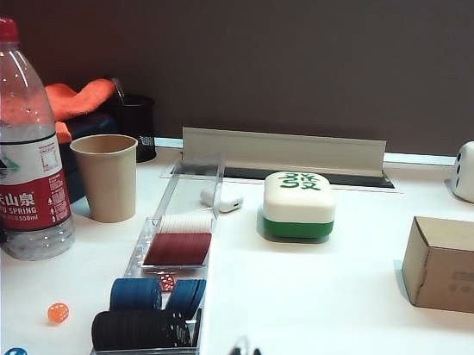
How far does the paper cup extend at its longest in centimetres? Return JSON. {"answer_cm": 10.8}
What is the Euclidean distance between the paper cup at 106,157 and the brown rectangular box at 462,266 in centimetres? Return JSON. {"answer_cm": 38.8}
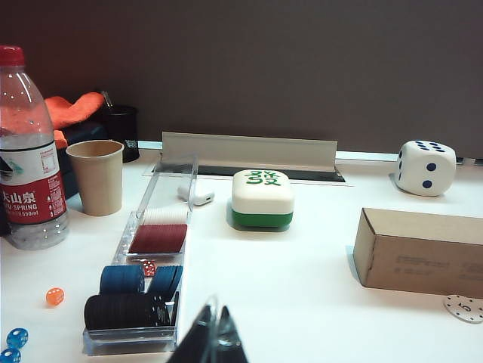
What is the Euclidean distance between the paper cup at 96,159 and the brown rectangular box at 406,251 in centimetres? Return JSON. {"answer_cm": 38.9}
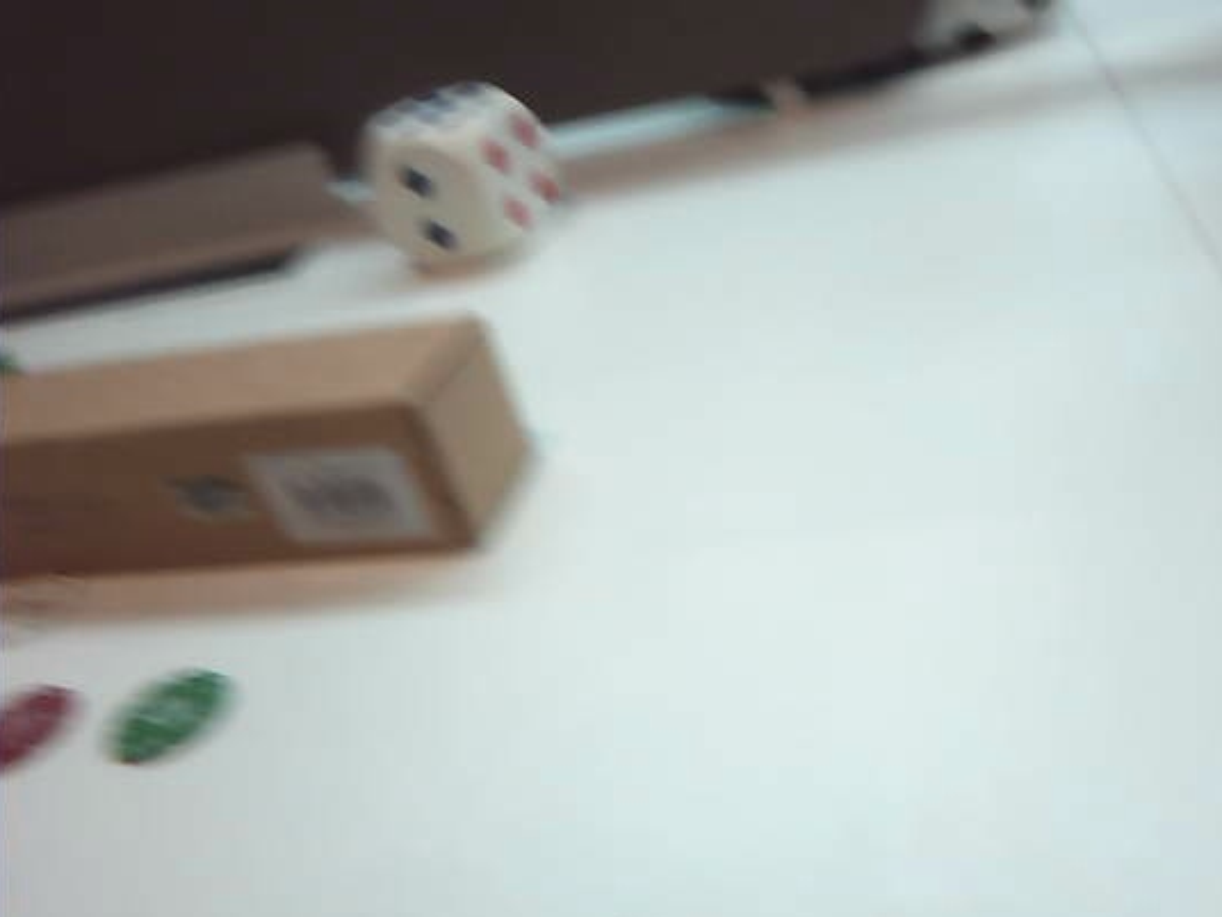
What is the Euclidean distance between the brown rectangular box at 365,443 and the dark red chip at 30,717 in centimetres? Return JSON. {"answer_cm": 15.0}
